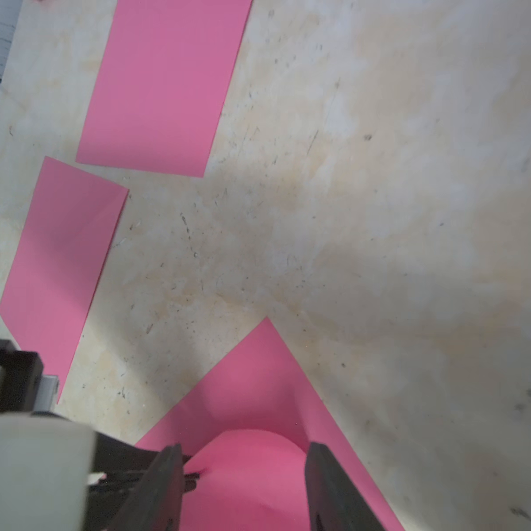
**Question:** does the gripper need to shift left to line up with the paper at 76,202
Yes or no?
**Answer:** Yes

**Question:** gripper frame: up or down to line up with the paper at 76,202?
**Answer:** Up

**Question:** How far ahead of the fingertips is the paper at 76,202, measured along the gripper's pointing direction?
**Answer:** 218 millimeters

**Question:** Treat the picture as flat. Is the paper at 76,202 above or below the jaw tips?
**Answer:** Above

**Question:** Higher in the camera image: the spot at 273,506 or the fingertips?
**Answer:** The fingertips

